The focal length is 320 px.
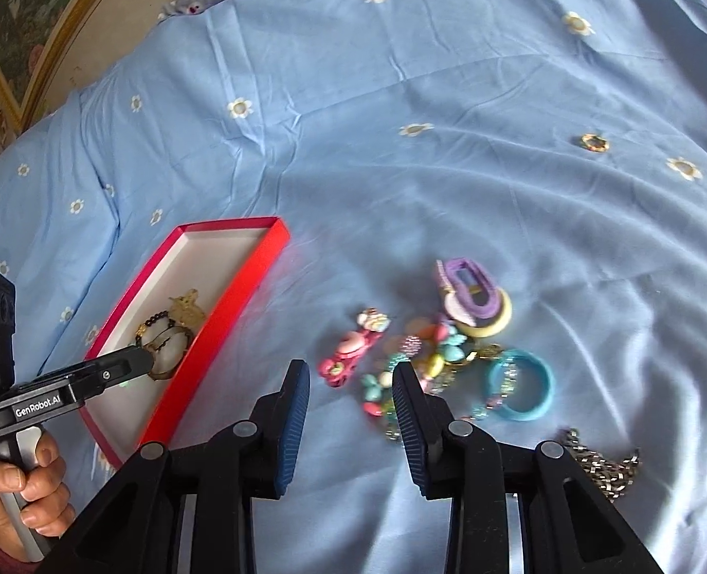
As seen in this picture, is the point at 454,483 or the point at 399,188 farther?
the point at 399,188

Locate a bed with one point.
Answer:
[391,114]

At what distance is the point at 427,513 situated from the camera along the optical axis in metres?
0.112

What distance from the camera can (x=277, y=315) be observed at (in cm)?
25.3

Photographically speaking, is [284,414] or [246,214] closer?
[284,414]

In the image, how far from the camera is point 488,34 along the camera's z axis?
0.325 meters

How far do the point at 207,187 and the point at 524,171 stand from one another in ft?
1.794

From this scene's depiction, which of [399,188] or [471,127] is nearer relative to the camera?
[399,188]

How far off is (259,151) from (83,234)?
23.47 inches

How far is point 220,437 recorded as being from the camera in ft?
0.235

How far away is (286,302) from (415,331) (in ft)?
0.380

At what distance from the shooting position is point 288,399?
0.305ft

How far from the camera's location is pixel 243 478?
0.062 m

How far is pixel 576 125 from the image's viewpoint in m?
0.259

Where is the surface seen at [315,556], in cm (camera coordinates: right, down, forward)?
(-1.7, 12.9, 10.9)

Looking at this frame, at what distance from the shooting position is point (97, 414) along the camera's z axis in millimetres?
254

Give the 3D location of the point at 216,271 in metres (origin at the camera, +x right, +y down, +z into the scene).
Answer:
(-0.156, -0.018, 0.338)

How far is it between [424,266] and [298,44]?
48.2 centimetres
